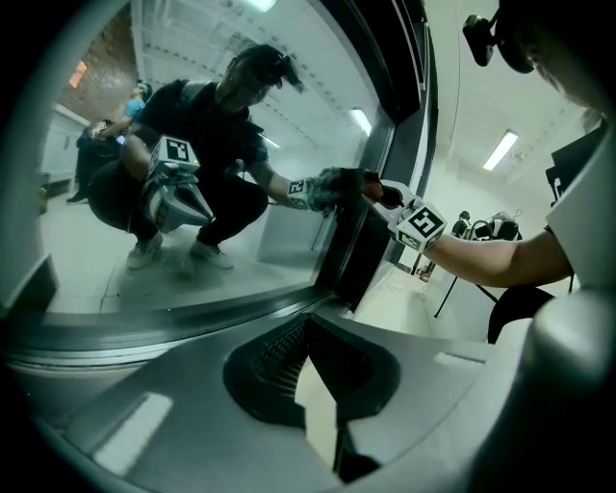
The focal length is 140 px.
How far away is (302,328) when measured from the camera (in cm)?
9.5

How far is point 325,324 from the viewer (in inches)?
3.34

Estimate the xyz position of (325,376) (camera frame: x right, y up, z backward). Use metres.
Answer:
(0.012, -0.090, -0.078)

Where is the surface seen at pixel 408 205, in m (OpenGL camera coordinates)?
(0.217, 0.082, -0.275)

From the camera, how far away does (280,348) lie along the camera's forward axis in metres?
0.071

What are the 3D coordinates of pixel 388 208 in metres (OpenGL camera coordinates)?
(0.180, 0.078, -0.299)

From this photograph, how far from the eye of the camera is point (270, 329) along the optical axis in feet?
0.249

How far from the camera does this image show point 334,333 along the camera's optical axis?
0.075 m

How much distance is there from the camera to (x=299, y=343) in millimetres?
93

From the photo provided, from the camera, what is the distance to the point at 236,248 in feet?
2.914

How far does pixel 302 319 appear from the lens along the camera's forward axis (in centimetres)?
9.6

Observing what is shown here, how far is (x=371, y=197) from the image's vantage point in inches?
12.29

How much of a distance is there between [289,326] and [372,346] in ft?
0.165

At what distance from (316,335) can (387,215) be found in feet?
0.965
